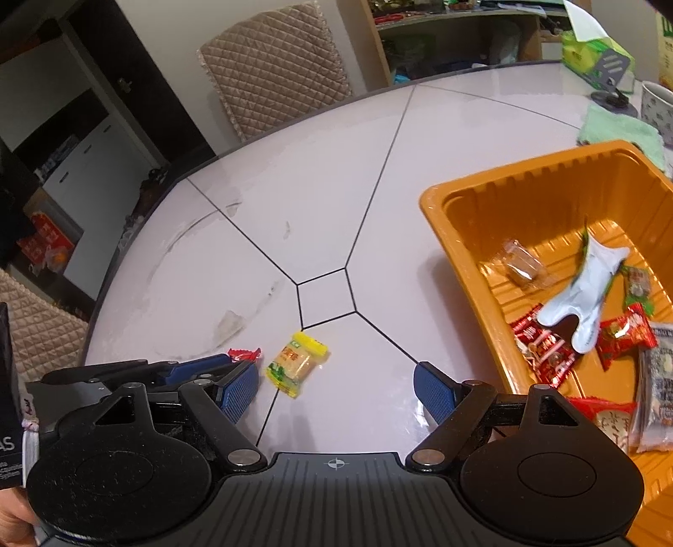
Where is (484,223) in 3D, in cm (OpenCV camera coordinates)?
(10.2, -4.7, 19.6)

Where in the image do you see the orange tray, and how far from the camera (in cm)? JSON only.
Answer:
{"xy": [433, 210], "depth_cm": 17.7}

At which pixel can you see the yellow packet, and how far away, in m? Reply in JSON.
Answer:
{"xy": [298, 364], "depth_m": 0.216}

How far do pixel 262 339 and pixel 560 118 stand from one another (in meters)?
0.447

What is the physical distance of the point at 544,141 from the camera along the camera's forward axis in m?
0.276

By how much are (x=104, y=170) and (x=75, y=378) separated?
2.629 m

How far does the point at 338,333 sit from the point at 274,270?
9.8cm

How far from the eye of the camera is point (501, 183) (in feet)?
0.582

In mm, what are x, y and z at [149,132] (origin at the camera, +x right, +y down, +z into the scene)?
(-1778, -1506, 2330)

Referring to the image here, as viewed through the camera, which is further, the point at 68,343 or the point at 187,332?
the point at 68,343

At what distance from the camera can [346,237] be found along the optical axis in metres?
0.284

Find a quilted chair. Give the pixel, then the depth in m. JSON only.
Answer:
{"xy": [277, 63], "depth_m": 0.818}

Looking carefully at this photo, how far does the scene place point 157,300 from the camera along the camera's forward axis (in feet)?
1.094

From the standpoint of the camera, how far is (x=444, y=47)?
958 millimetres

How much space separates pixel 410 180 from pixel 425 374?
23.3cm

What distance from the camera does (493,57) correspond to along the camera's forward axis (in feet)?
2.826

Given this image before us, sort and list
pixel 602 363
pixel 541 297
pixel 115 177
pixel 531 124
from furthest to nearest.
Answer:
pixel 115 177 → pixel 531 124 → pixel 541 297 → pixel 602 363

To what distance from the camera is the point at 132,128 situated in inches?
85.68

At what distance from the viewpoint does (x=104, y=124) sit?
187.0 cm
